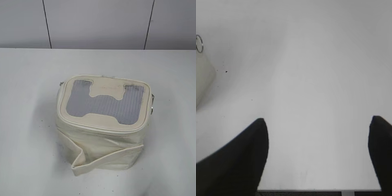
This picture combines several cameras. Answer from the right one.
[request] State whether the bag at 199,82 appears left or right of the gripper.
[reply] Left.
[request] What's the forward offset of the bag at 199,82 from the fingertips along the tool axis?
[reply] It's 23.6 cm.
